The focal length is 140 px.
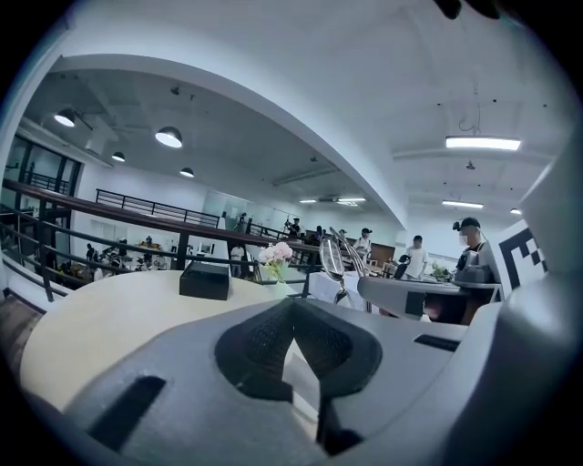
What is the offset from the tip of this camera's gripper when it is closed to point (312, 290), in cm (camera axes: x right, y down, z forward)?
(20.4, 53.2, 115.3)

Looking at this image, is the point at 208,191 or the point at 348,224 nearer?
the point at 208,191

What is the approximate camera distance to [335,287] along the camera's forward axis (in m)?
1.082

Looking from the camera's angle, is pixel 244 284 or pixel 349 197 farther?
pixel 349 197

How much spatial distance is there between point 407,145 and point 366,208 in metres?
3.261

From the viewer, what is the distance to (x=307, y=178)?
194.46 inches

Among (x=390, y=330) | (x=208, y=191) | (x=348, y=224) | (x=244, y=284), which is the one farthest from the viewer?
(x=348, y=224)

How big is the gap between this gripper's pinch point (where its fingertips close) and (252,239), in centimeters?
99.8

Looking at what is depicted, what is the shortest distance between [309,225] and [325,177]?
2.142 metres

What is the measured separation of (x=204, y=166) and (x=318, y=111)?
4699 mm

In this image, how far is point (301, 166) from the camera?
13.918 ft

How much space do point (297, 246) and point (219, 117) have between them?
335.2 centimetres

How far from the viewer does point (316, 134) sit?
1.199m

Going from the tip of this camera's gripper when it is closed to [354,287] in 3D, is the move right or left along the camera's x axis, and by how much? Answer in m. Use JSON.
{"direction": "right", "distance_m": 0.533}

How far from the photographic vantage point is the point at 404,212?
3723mm

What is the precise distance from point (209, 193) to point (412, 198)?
7541 millimetres

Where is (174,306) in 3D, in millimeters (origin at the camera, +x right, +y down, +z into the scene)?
(-411, 268, 362)

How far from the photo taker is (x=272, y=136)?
2.959m

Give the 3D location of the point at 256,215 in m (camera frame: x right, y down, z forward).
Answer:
(-1.494, -0.664, 5.814)

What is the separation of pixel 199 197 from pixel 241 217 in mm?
1863

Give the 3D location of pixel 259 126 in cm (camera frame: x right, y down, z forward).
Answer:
(-72.4, -238.2, 264.5)

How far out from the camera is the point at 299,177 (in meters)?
4.867

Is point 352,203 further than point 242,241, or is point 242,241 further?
point 352,203

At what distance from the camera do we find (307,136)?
1.251m

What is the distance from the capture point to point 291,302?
9.9 cm

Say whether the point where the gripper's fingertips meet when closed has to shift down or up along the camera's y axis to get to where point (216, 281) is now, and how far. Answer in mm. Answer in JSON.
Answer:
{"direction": "down", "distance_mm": 160}

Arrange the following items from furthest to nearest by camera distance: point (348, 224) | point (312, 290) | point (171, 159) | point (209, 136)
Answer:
point (348, 224) > point (171, 159) > point (209, 136) > point (312, 290)
